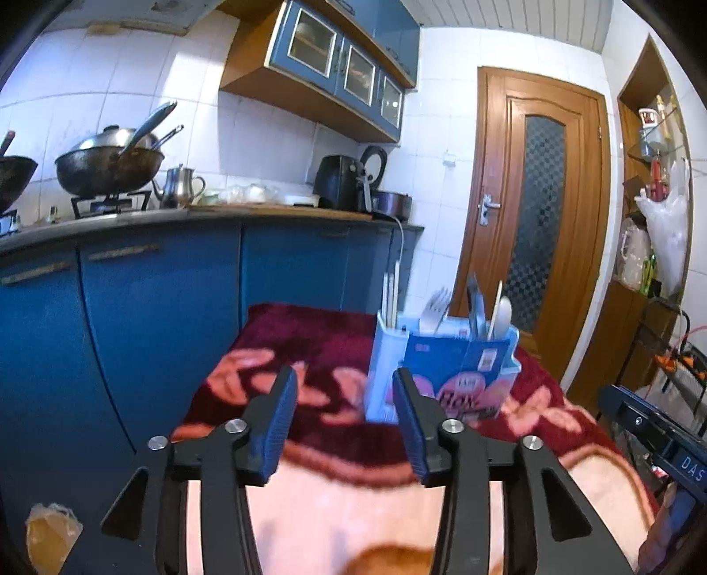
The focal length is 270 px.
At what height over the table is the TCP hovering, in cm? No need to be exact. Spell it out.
Fourteen centimetres.

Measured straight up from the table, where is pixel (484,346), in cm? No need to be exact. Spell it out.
Eleven centimetres.

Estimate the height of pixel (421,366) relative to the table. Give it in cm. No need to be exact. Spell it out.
Eight centimetres.

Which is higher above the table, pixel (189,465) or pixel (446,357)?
Pixel (189,465).

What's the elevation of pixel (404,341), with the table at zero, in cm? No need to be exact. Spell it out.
Ten centimetres.

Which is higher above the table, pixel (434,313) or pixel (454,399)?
Pixel (434,313).

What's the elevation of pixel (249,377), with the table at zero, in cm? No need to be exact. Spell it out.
Zero centimetres.

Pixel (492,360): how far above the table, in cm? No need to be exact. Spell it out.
Nine centimetres.

